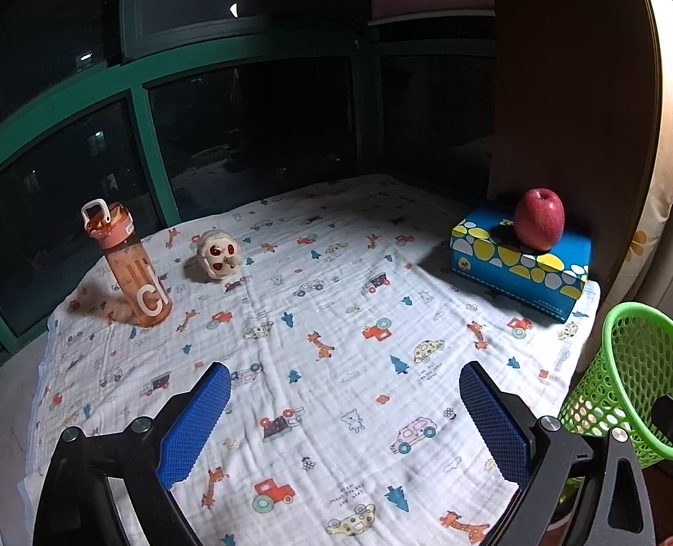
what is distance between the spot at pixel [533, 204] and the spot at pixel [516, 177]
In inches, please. 6.6 inches
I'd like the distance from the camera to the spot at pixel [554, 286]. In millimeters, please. 315 millimeters
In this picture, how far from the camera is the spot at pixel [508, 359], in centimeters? 30.6 centimeters
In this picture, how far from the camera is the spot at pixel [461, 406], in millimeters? 273 millimeters
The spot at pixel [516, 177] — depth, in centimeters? 44.6 centimeters
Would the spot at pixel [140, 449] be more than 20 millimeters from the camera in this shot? yes
